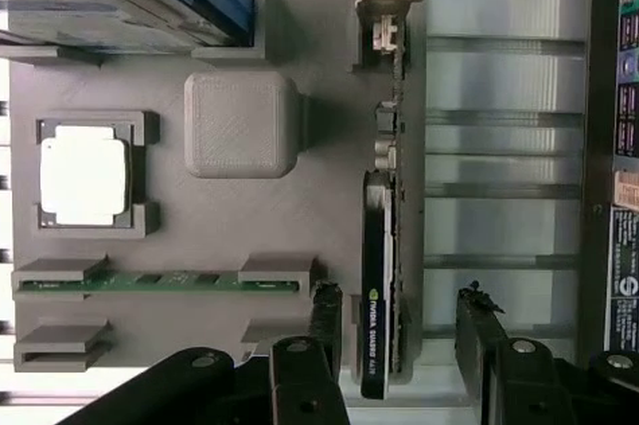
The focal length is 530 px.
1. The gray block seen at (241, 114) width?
3.1 cm.
